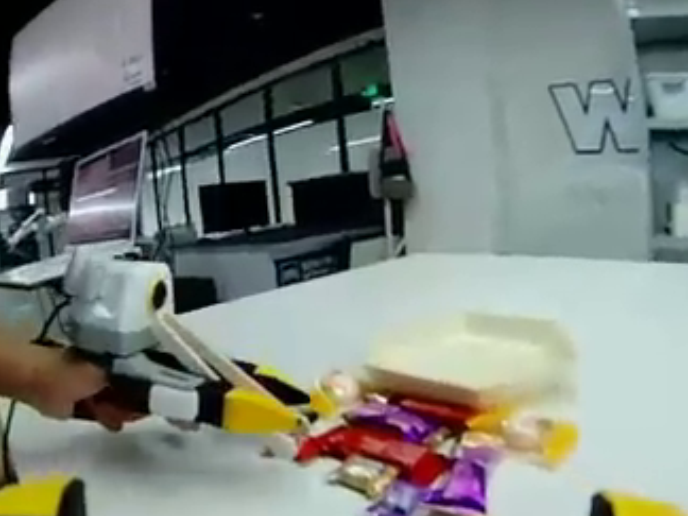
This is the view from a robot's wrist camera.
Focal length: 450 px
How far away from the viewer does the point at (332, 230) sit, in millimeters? Approx. 2737 millimeters.
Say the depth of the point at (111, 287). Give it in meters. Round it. Approx. 0.28 meters.
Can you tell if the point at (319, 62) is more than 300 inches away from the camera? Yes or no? No.
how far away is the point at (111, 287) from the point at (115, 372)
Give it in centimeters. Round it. Approx. 6 centimeters.
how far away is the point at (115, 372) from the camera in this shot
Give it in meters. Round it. Approx. 0.26 meters.
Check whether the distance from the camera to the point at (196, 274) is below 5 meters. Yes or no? Yes.
